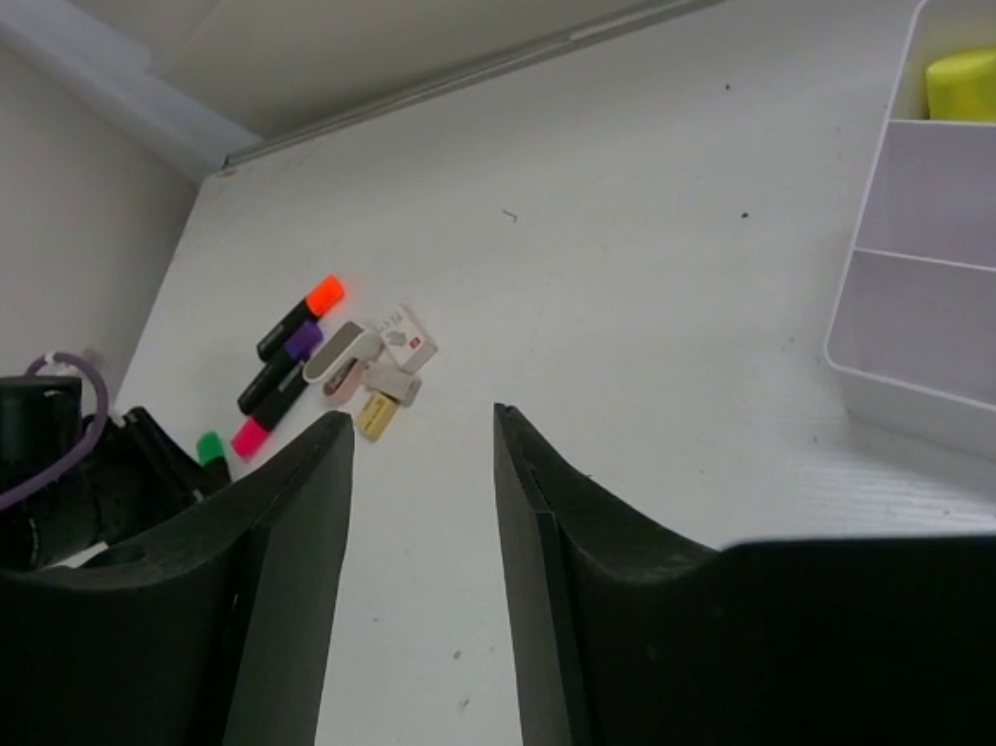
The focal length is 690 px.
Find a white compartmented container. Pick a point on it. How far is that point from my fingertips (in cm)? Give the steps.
Where the fingertips would meet: at (422, 422), depth ≈ 14.9 cm
White compartmented container: at (913, 341), depth ≈ 32.3 cm
Ahead = object depth − fingertip depth = 32.3 − 14.9 = 17.4 cm
Right of the fingertips ≈ 22.7 cm
Down from the fingertips ≈ -1.5 cm
Distance = √(ahead² + right² + down²) = √(17.4² + 22.7² + (-1.5)²) = 28.6 cm
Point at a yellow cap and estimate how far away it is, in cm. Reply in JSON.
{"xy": [962, 80], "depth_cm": 28.7}
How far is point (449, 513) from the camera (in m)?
0.466
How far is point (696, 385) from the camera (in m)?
0.406
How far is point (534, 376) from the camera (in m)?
0.474
